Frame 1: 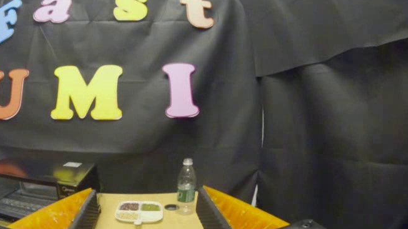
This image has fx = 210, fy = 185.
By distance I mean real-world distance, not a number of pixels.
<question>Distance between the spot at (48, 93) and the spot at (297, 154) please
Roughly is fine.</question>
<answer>About 1194 mm.</answer>
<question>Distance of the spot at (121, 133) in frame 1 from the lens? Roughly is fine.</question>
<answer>It's about 851 mm away.</answer>
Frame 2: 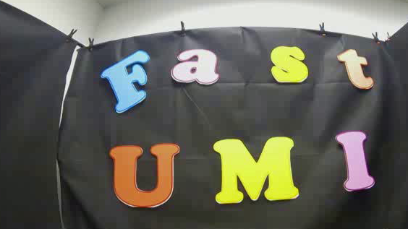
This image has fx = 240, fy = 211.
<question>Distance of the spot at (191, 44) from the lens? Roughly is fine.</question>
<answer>It's about 1128 mm away.</answer>
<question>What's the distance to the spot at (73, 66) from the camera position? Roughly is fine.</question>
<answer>It's roughly 1106 mm from the lens.</answer>
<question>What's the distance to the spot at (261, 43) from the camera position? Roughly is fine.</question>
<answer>It's about 1106 mm away.</answer>
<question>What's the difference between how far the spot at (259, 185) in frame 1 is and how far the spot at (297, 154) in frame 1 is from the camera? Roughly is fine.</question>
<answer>by 196 mm</answer>
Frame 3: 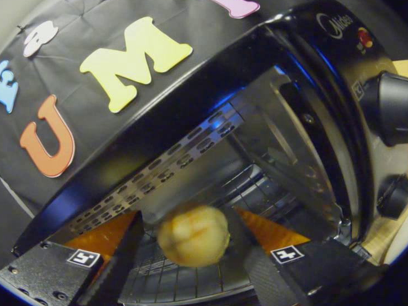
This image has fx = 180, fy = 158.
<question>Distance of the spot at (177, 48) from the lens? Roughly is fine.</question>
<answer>It's 479 mm away.</answer>
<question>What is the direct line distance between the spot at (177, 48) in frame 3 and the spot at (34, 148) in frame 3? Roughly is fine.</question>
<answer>That's roughly 733 mm.</answer>
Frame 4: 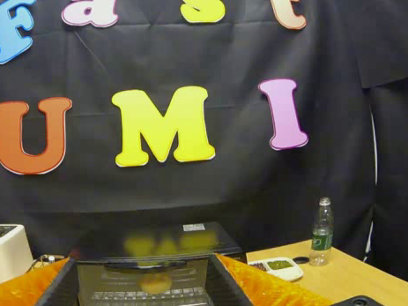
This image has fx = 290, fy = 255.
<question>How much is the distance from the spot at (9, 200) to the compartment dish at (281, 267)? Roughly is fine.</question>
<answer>Around 873 mm, point to point.</answer>
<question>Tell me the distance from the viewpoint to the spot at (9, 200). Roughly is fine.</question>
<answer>770 mm, roughly.</answer>
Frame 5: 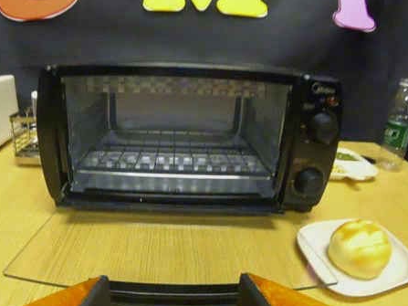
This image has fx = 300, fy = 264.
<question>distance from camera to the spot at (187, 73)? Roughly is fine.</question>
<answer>Maybe 271 mm.</answer>
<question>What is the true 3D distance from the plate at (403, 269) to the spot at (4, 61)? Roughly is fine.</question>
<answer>I get 936 mm.</answer>
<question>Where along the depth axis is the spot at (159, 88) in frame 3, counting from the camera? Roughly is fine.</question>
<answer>Estimated at 502 mm.</answer>
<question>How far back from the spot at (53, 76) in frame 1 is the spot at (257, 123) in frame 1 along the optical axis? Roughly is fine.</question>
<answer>The spot at (257, 123) in frame 1 is farther by 332 mm.</answer>
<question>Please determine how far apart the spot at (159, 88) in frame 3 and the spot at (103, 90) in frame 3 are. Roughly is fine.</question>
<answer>About 204 mm.</answer>
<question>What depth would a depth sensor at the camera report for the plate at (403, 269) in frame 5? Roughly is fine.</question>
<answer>That's 235 mm.</answer>
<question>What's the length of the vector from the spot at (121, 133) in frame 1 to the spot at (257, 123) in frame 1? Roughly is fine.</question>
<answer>About 708 mm apart.</answer>
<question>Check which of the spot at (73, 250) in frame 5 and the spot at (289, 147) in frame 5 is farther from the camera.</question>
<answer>Looks like the spot at (289, 147) in frame 5.</answer>
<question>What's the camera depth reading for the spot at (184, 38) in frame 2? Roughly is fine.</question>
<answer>Close to 1148 mm.</answer>
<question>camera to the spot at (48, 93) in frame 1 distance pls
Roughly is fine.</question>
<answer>I'd say 736 mm.</answer>
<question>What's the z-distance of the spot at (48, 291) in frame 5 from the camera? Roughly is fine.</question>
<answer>It's roughly 199 mm from the lens.</answer>
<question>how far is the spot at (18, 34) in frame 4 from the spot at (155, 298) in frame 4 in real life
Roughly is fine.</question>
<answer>About 1064 mm, straight-line.</answer>
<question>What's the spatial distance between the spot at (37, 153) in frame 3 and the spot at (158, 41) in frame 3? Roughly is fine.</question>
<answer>I get 697 mm.</answer>
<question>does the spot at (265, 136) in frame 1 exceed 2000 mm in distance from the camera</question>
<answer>no</answer>
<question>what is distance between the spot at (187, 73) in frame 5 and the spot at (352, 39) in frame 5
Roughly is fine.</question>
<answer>They're about 697 mm apart.</answer>
